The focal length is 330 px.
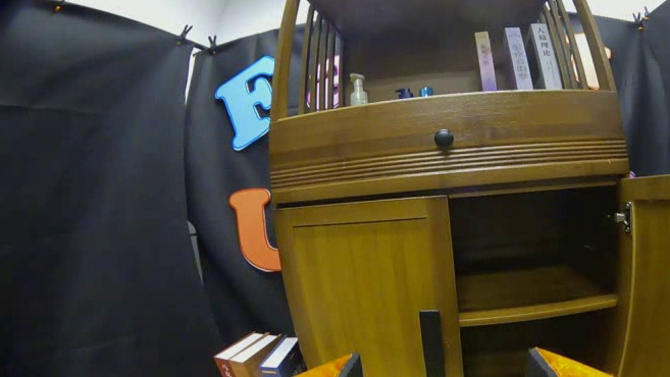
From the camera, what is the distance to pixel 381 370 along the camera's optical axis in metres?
0.431

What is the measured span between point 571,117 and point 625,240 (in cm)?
21.3

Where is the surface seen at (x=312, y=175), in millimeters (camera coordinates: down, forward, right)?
(-21, 472, -33)

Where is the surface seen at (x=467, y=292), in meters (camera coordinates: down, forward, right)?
(0.212, 0.515, 0.227)

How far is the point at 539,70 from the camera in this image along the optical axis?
54.4 centimetres

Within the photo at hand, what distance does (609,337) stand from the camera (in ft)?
1.077

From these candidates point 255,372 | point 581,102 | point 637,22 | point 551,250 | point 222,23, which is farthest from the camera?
point 222,23

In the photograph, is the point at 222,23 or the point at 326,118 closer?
the point at 326,118

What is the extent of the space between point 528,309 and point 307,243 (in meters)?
0.344

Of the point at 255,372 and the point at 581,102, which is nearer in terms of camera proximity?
the point at 581,102

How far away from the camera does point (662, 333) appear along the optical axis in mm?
193

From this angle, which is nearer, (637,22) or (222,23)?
(637,22)

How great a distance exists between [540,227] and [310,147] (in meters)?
0.573

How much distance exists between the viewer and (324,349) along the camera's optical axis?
0.466 metres

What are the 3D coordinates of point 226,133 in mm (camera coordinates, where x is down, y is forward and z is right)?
(-210, 1076, -383)

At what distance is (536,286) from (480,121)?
347mm

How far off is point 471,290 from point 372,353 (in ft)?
0.746

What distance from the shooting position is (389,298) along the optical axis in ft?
1.404

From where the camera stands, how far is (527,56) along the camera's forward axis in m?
0.583

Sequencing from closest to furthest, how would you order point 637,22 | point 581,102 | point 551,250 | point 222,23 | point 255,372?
point 581,102 → point 255,372 → point 551,250 → point 637,22 → point 222,23

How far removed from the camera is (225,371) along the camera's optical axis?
1.773 ft

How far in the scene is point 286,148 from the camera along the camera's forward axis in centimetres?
49.4

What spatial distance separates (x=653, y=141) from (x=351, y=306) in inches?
45.13
